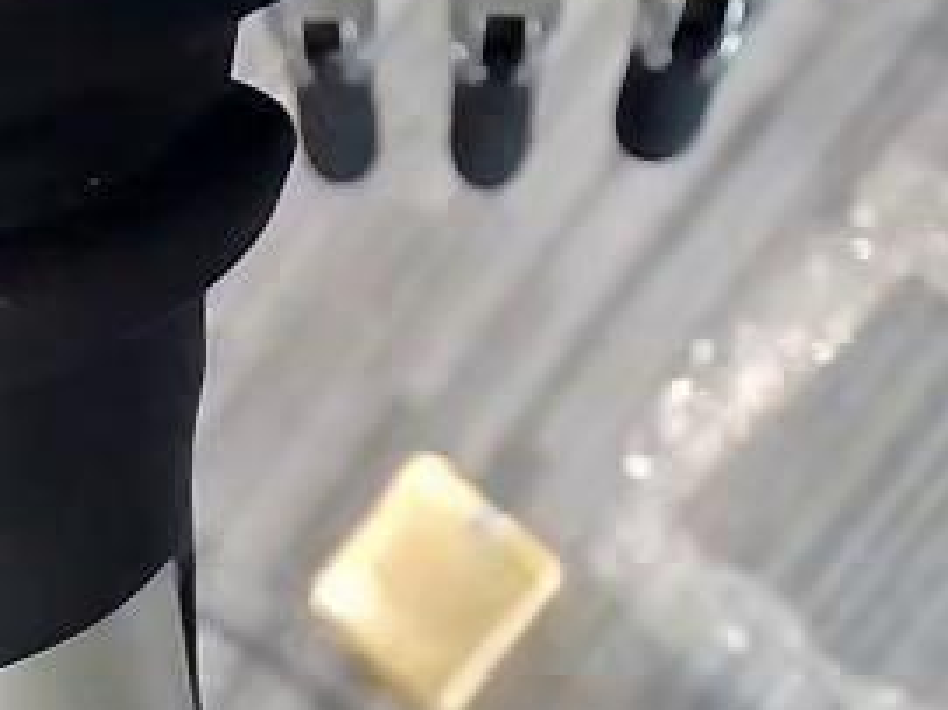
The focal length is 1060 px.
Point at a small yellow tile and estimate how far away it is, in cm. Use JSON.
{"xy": [439, 582], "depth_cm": 57.1}
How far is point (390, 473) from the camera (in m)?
0.595
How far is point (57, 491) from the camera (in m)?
0.065
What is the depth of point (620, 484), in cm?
58.7
